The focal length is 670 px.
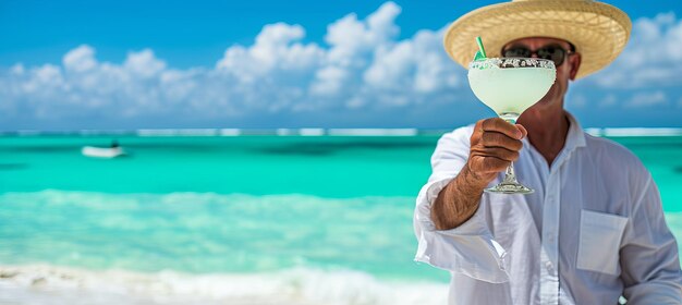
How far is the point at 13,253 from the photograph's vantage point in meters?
6.52

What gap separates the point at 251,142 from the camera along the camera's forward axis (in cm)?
4994

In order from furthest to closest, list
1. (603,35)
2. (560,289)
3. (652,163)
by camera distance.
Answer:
1. (652,163)
2. (603,35)
3. (560,289)

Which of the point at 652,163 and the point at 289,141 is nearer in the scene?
the point at 652,163

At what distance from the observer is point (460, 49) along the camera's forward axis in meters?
2.31

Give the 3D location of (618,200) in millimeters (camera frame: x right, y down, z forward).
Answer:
(751, 131, 1808)

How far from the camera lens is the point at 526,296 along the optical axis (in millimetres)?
1749

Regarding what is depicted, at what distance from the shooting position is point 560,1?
1929mm

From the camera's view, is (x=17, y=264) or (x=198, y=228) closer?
(x=17, y=264)

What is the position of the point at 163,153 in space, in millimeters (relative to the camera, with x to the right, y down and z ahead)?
(-8385, 26, 31594)

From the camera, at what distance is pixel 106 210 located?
33.1ft

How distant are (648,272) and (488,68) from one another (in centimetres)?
85

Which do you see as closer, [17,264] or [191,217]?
[17,264]

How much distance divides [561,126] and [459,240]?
599 mm

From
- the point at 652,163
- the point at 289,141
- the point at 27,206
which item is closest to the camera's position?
the point at 27,206

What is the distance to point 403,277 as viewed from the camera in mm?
5578

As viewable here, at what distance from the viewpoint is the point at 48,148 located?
36.8 meters

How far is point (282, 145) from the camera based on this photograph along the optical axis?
4256 cm

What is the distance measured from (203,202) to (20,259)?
475 cm

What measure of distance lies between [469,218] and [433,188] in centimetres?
11

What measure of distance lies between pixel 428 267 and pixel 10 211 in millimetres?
7109

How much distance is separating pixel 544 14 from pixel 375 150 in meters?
30.5

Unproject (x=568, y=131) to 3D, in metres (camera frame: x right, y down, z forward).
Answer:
(0.66, -0.06, 1.93)
